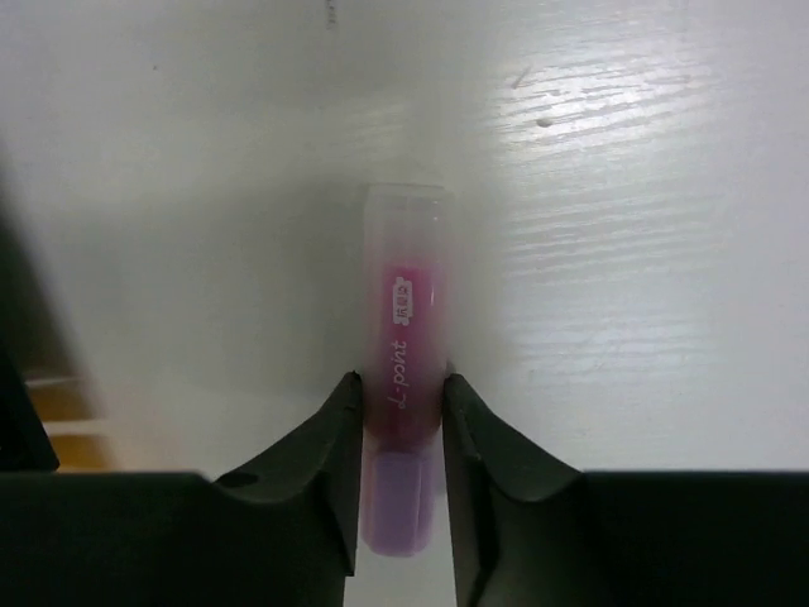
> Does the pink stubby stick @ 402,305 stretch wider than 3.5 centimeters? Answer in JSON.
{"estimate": false}
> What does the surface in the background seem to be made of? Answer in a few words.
White wood or wood-look material
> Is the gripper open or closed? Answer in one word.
Closed
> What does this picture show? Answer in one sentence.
Two dark gripper fingers are on either side of a pink and purple stick-shaped object with a clear end, over a pale, shiny wood-grained surface.
